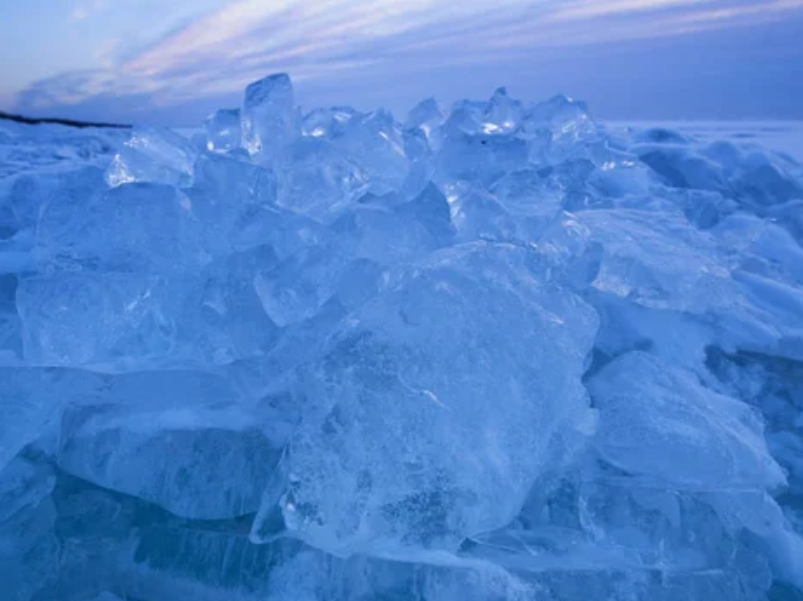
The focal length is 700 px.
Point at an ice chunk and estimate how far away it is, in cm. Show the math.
Location: (433, 407)
Edges: (259, 539), (558, 292)
Size in pixels = √((558 - 259)² + (539 - 292)²) = 388 px
Real size ≈ 55.0 cm
Depth = focal length × real size / size in pixels = 700 × 55.0 / 388 = 99.2 cm
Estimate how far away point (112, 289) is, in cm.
120.9
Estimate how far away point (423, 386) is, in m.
0.994
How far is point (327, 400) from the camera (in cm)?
98.3
